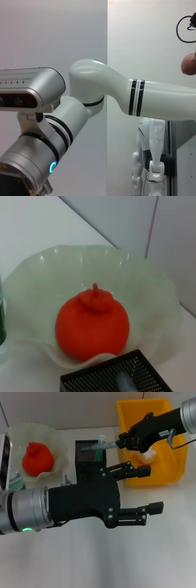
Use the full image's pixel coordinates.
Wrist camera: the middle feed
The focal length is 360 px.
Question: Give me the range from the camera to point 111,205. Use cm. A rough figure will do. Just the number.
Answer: 60

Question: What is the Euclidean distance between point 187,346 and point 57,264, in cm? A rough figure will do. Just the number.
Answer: 20

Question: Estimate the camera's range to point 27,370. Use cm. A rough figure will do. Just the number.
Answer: 41

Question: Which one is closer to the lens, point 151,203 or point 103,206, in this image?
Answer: point 151,203

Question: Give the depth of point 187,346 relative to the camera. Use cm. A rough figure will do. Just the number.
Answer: 46

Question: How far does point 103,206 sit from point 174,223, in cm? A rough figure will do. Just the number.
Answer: 18

